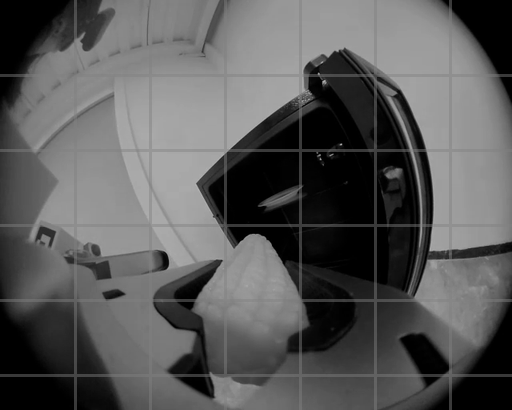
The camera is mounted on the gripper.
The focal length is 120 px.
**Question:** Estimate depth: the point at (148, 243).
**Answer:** Measured from the camera, the point at (148, 243) is 66.4 centimetres away.

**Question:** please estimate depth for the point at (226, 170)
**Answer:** From the viewpoint of this photo, the point at (226, 170) is 25.9 centimetres away.

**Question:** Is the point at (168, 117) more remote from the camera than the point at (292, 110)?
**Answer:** yes

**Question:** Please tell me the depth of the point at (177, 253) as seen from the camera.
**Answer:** From the viewpoint of this photo, the point at (177, 253) is 58.3 centimetres away.

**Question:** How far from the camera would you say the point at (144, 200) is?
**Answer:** The picture puts the point at (144, 200) at a depth of 53.6 centimetres.

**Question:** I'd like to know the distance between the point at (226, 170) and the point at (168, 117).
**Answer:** distance from the point at (226, 170) to the point at (168, 117) is roughly 81.9 centimetres

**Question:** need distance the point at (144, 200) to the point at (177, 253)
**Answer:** The point at (144, 200) and the point at (177, 253) sit about 35.2 centimetres from each other.

